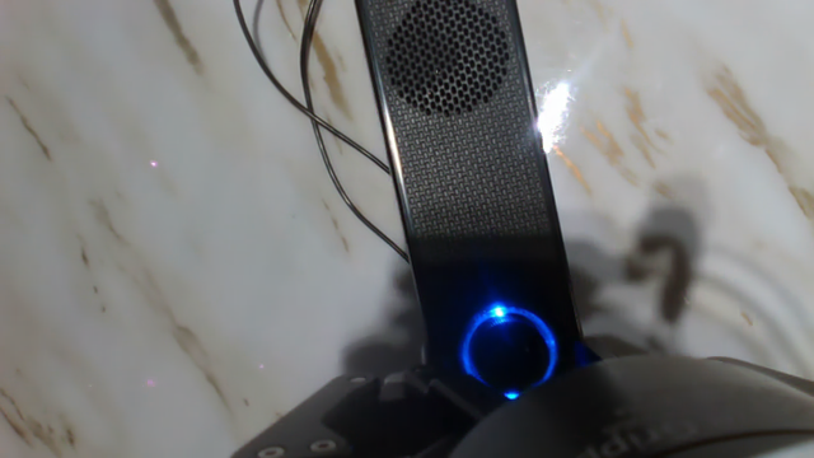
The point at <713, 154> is 0.0 inches above the table.
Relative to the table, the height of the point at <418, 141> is 2.4 inches.
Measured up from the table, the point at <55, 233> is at 0.0 inches.
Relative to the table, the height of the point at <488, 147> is 2.3 inches.
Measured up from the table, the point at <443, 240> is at 2.3 inches.
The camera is 10.9 inches above the table.
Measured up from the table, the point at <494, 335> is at 2.3 inches.
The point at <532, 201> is 2.3 inches above the table.
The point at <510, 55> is 2.2 inches above the table.
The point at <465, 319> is 2.3 inches above the table.
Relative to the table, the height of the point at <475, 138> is 2.3 inches.
